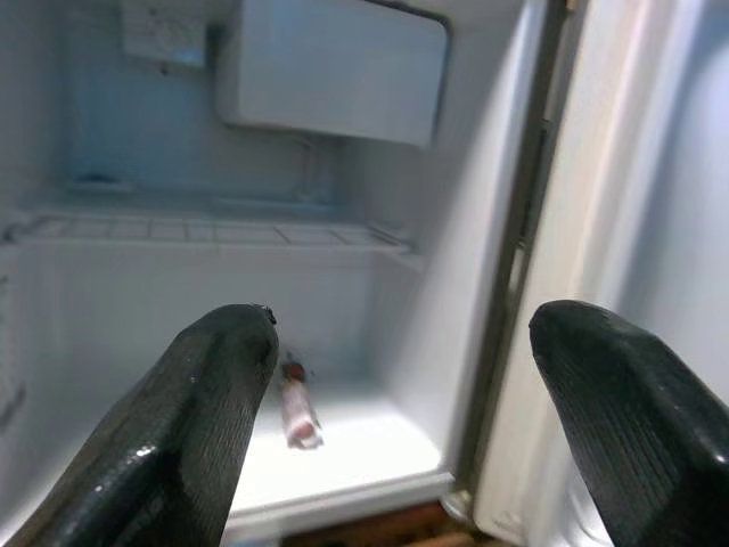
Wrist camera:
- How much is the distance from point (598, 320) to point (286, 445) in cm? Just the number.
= 39.5
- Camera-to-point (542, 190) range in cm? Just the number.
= 32.3
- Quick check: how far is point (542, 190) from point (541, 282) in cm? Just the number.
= 6.4
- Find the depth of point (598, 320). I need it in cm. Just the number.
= 8.2
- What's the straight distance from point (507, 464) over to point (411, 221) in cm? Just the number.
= 23.8
